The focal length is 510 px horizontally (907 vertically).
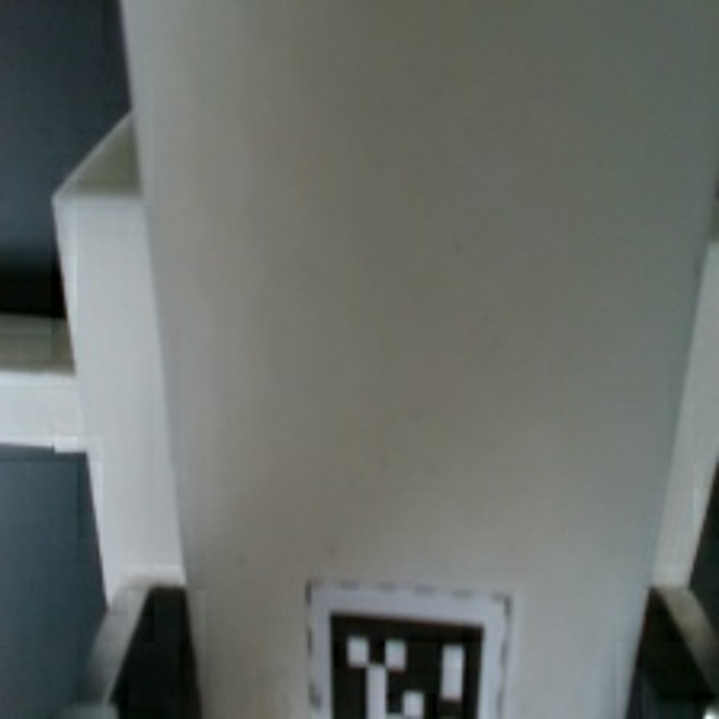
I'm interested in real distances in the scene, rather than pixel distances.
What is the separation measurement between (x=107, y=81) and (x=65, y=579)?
15.5cm

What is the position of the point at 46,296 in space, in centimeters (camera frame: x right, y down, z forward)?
(-14.3, -1.4, 22.9)

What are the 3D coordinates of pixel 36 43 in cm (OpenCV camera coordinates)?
(-13.3, -7.1, 20.5)

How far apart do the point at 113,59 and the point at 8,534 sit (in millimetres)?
159

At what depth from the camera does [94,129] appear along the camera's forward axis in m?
0.212

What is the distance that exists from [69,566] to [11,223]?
10.7 centimetres

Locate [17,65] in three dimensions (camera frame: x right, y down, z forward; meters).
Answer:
(-0.142, -0.066, 0.207)

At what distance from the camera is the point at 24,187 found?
22.0cm

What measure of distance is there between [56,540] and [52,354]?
8.4cm

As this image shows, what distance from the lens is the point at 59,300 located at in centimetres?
23.0

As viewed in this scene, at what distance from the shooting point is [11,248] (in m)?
0.225

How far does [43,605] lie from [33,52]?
0.544 feet

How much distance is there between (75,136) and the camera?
0.214 m

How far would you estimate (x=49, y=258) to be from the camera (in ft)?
0.740

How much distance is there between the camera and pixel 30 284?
228mm

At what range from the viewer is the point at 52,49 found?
0.206 m

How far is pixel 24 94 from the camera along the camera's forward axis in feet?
0.690
